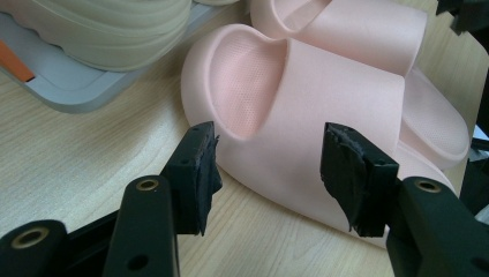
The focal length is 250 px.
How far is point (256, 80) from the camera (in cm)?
17.8
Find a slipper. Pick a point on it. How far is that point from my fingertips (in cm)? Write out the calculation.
Where the fingertips would meet: pixel (266, 143), depth ≈ 11.2 cm
Slipper: pixel (266, 85), depth ≈ 17.4 cm
Ahead = object depth − fingertip depth = 17.4 − 11.2 = 6.2 cm
Right of the fingertips ≈ 0.6 cm
Down from the fingertips ≈ -3.9 cm
Straight-line distance = √(ahead² + right² + down²) = √(6.2² + 0.6² + (-3.9)²) = 7.3 cm
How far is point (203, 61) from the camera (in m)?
0.155
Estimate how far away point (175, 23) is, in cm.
14.9
